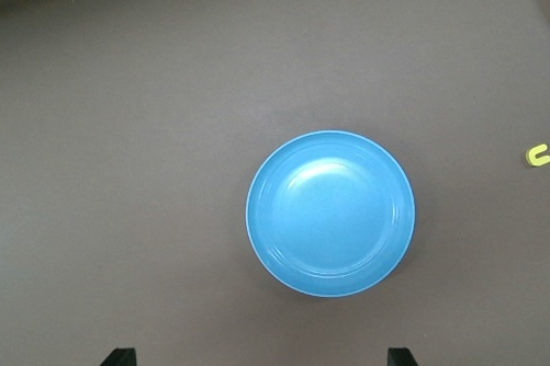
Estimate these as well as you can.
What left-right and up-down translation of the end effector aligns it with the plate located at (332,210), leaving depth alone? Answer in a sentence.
The alignment correction needed for the plate located at (332,210) in the tool frame is 0.061 m right and 0.013 m up.
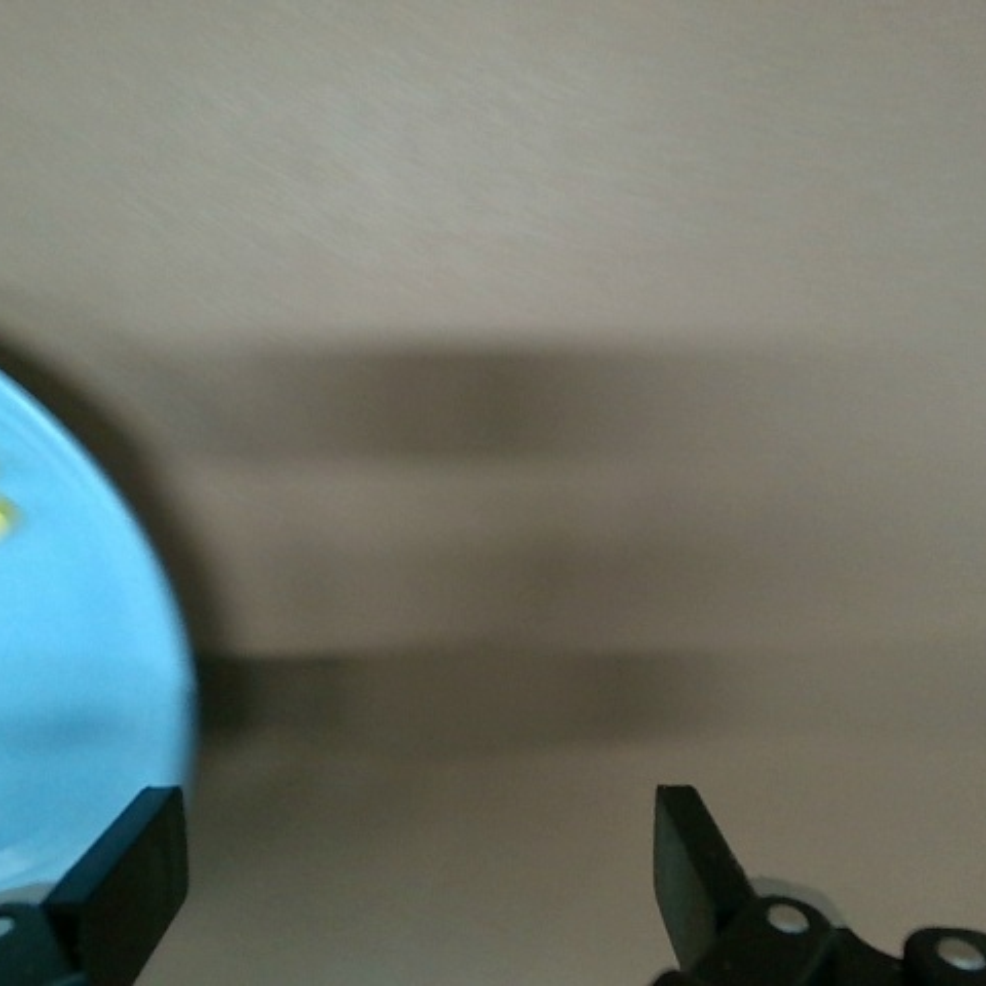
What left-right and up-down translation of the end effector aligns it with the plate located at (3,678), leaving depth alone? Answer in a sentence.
The alignment correction needed for the plate in the tool frame is 0.118 m left and 0.009 m up.
